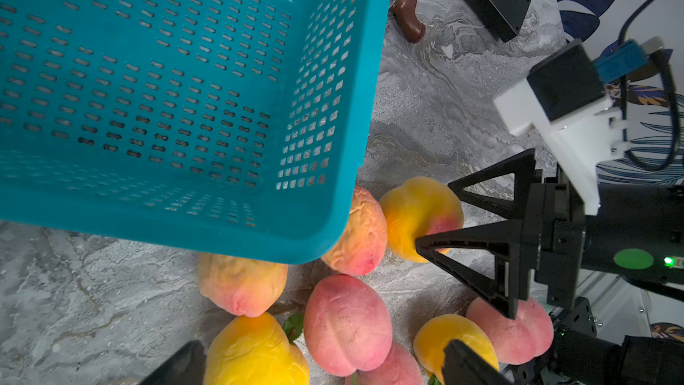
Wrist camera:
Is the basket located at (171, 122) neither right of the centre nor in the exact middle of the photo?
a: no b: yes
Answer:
b
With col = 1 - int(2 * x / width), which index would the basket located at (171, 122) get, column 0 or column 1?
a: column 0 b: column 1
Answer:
b
